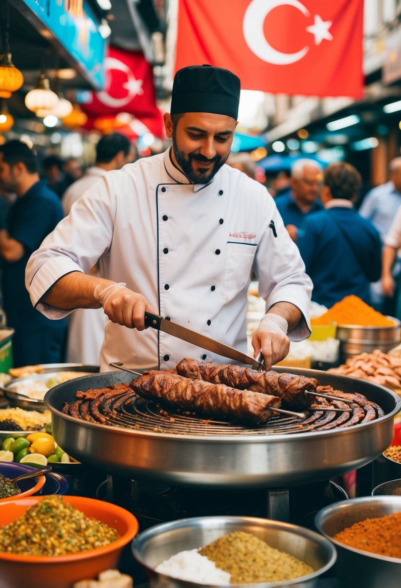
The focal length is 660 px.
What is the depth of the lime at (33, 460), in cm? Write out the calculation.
Opposite edges: (20, 459), (47, 462)
True size ~ 10.7 cm
Size in the image = sqrt((47 - 20)**2 + (462 - 459)**2) = 27 px
Distance from the camera = focal length * true size / size in the image = 660 * 10.7 / 27 = 261.6 cm
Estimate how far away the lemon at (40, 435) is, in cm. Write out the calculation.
Opposite edges: (26, 439), (51, 435)
True size ~ 10.8 cm
Size in the image = sqrt((51 - 26)**2 + (439 - 435)**2) = 25 px
Distance from the camera = focal length * true size / size in the image = 660 * 10.8 / 25 = 285.1 cm
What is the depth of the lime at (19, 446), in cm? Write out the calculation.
Opposite edges: (9, 450), (27, 440)
True size ~ 8.7 cm
Size in the image = sqrt((27 - 9)**2 + (450 - 440)**2) = 21 px
Distance from the camera = focal length * true size / size in the image = 660 * 8.7 / 21 = 273.4 cm
